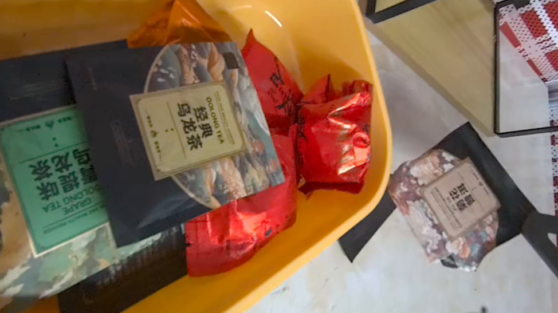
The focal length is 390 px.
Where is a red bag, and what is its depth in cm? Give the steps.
Location: (231, 232)
Edges: (190, 275), (294, 165)
Size in the image = √((294 - 190)² + (275 - 165)²) = 151 px
Actual size ≈ 7.8 cm
Depth = focal length · actual size / size in the image = 390 · 7.8 / 151 = 20.1 cm
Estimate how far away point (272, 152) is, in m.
0.210
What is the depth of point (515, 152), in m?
0.595
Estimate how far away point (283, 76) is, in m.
0.252
